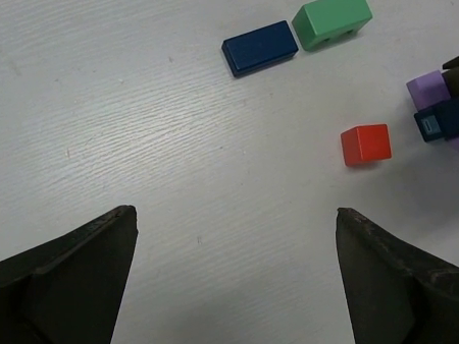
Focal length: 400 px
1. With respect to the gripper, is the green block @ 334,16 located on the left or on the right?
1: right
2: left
1: right
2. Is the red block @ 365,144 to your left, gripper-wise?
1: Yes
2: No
2: No
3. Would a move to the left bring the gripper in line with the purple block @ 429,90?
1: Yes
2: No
2: No
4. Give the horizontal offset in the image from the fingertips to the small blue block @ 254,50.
right 9 millimetres
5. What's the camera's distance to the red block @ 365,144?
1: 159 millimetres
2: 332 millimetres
2: 332 millimetres
